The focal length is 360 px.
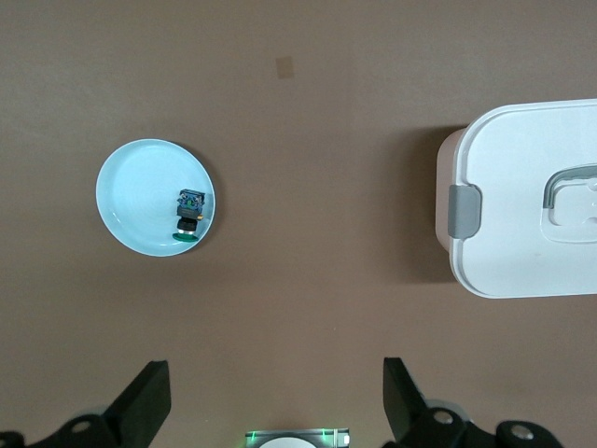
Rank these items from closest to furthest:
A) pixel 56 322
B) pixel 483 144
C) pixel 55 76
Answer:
pixel 483 144
pixel 55 76
pixel 56 322

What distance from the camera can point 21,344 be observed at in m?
0.638

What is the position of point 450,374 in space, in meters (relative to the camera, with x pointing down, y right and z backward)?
(0.268, 0.271, -0.655)

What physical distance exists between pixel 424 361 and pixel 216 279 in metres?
0.398

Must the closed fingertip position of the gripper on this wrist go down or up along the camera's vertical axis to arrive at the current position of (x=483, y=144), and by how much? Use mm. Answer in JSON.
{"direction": "up", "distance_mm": 157}

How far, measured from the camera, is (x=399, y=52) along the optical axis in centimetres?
52.6

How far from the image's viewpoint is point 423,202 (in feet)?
1.900

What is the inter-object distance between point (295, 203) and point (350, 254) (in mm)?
125

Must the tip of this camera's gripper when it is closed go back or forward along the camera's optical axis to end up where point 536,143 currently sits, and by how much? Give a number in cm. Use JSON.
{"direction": "forward", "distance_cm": 24.1}

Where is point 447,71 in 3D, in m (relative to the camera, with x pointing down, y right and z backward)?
(-0.232, 0.216, -0.532)

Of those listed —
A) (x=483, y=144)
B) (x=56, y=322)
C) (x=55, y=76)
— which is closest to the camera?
(x=483, y=144)

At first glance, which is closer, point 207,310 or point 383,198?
point 383,198

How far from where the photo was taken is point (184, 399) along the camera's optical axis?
666 mm

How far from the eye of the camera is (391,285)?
61.3 cm

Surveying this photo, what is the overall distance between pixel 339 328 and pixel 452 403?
0.268 metres

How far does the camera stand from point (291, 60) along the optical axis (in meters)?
0.528

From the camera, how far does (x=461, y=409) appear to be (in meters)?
0.672

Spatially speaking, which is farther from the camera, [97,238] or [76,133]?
[97,238]

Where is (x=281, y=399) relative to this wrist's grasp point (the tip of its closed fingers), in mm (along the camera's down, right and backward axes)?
(256, -27, -502)

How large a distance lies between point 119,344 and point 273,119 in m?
0.475

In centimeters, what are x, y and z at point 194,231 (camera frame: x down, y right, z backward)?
(0.5, -16.7, -56.4)

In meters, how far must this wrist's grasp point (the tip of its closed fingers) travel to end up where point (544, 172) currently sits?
0.402

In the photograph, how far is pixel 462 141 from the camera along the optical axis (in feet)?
1.349

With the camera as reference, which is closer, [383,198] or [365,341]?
[383,198]

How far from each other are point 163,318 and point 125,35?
45.0 centimetres

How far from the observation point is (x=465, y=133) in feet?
1.348

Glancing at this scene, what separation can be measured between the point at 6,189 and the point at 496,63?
78.2 centimetres
